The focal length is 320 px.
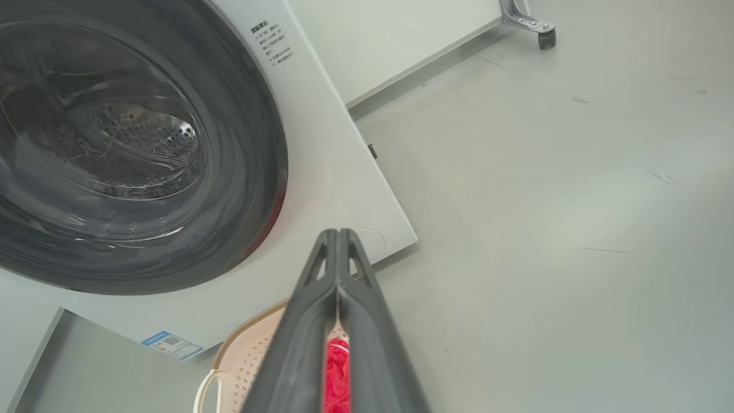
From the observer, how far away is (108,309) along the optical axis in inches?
21.35

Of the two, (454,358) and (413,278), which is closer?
(454,358)

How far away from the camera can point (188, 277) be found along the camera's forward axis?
0.495 metres

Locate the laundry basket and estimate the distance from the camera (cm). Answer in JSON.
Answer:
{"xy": [245, 357], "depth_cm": 51.9}

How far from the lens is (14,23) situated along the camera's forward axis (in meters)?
0.303

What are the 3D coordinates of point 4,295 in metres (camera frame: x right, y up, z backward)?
(-1.217, -0.294, -0.960)

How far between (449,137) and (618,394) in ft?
2.117

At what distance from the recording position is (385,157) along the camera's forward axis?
0.952 meters

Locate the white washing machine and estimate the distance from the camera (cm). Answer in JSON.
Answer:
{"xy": [330, 186], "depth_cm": 51.1}

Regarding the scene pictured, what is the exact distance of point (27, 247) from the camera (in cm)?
42.6

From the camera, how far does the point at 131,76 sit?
0.378 metres

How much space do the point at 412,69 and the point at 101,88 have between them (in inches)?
34.05

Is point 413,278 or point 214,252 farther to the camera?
point 413,278

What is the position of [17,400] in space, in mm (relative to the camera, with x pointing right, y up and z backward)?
(-1093, -603, -859)

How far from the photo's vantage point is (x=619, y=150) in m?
0.611

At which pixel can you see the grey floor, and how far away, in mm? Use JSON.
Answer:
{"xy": [553, 231], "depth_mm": 559}

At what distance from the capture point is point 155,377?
74.5cm

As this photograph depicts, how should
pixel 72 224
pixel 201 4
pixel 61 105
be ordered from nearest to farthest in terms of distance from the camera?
1. pixel 201 4
2. pixel 61 105
3. pixel 72 224

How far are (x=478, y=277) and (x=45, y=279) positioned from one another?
0.691 metres

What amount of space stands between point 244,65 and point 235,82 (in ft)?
0.073
